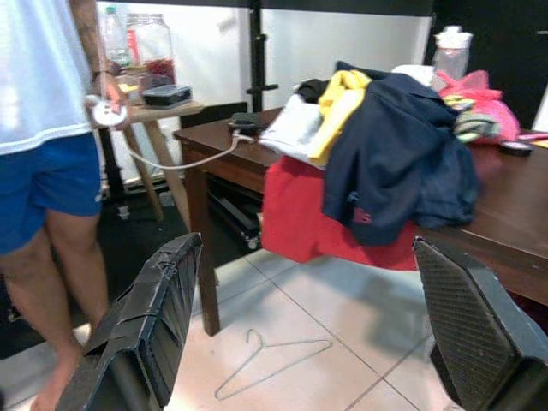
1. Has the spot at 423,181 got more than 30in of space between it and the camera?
no
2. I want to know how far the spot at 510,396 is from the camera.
Estimated at 6.7cm.
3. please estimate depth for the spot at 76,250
Roughly 87.6cm.
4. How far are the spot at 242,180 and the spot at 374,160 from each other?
Looks like 34.5cm.
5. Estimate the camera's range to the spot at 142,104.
I'd estimate 102.0cm.
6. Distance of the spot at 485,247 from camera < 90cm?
yes
